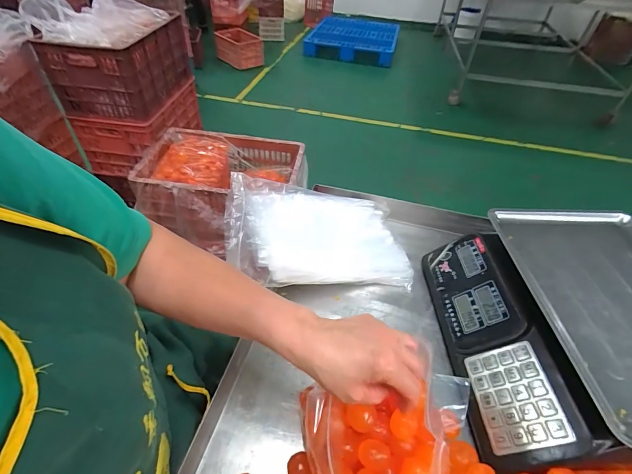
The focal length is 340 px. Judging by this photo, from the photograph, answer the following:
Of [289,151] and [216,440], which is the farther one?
[289,151]

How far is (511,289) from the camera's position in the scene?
1.573ft

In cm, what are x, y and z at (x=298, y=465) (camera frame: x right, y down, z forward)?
(-2.0, 26.0, 38.7)

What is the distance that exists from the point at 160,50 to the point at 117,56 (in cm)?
27.7

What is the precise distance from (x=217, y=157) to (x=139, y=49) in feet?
1.341

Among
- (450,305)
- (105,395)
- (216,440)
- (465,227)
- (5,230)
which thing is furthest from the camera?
(465,227)

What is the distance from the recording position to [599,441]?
0.348 m

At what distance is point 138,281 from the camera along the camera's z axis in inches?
13.03

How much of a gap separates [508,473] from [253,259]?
40.4 centimetres

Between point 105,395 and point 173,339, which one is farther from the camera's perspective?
point 173,339

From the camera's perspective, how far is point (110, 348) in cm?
22.6

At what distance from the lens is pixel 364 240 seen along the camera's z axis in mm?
610

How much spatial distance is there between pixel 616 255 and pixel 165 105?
1356mm

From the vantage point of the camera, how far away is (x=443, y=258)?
0.578 metres

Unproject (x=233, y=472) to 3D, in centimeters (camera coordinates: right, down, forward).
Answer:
(-9.7, 27.4, 39.7)

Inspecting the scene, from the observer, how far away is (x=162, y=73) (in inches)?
47.27

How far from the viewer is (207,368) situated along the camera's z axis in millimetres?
477

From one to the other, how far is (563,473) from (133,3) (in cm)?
153.6

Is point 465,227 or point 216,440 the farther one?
point 465,227

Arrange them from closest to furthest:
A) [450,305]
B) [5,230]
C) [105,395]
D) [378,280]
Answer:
[5,230] → [105,395] → [450,305] → [378,280]

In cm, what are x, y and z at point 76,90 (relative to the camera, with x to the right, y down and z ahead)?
(-76.4, -46.9, 108.9)

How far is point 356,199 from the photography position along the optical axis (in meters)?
0.664

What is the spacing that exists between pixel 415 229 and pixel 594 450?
42.3 cm
